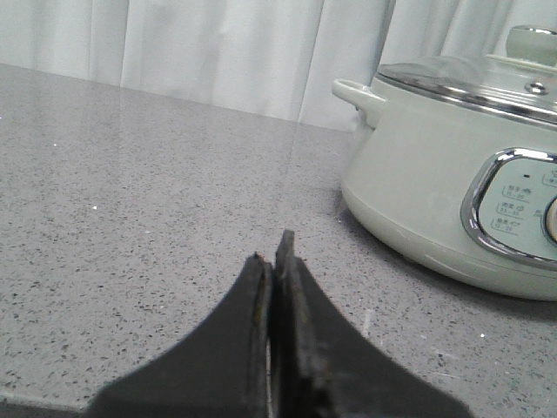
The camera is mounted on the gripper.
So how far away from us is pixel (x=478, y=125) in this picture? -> Maybe 11.0 inches.
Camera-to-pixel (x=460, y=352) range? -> Around 10.0 inches.
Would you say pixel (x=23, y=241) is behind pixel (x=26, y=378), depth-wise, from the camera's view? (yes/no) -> Yes
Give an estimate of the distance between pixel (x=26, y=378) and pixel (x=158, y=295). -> It's about 3.1 inches.
